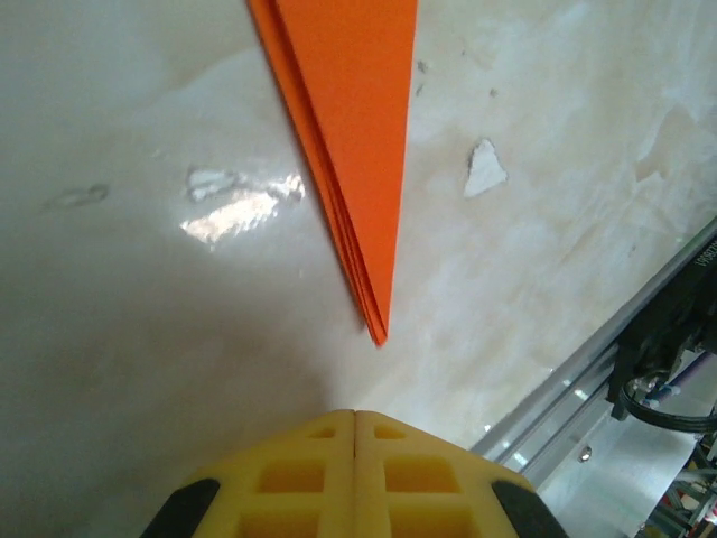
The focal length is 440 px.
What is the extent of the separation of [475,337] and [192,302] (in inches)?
3.34

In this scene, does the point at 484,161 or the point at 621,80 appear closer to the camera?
the point at 484,161

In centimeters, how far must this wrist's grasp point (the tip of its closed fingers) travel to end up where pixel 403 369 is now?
2.2

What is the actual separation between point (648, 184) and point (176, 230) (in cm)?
17.4

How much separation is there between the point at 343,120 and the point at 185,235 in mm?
30

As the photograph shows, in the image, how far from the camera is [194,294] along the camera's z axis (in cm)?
6.6

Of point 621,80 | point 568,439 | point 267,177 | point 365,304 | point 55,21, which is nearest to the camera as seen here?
point 55,21

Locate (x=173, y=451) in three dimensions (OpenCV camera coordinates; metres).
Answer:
(-0.030, 0.030, 0.074)

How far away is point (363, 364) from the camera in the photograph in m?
0.098

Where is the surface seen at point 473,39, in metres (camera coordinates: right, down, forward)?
(0.023, -0.044, 0.083)

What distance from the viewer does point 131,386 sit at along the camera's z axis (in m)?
0.065

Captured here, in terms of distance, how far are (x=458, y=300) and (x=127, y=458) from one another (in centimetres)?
8.0

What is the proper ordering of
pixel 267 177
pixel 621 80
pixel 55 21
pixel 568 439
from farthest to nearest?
pixel 568 439
pixel 621 80
pixel 267 177
pixel 55 21

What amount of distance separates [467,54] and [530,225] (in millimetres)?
55

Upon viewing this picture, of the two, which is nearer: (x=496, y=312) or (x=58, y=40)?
(x=58, y=40)

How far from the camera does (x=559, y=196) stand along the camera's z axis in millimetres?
126

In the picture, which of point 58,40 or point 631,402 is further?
point 631,402

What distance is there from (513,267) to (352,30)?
0.082 meters

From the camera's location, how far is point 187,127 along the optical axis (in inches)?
2.24

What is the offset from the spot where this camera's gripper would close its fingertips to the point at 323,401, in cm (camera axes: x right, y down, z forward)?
(-0.7, -0.7, 0.0)

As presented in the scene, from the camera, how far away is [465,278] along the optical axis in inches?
4.37

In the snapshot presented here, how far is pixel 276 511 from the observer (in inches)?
2.33

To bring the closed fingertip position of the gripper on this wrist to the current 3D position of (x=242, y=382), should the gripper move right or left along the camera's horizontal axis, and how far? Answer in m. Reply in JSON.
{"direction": "left", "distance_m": 0.020}

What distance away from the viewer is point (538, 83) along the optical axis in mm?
100

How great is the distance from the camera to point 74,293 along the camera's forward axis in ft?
0.182

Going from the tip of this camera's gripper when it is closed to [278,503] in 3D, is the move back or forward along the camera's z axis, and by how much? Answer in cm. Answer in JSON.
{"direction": "back", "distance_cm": 3.4}

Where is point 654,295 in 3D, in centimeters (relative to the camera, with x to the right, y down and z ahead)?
(16.1, 1.2, 23.1)
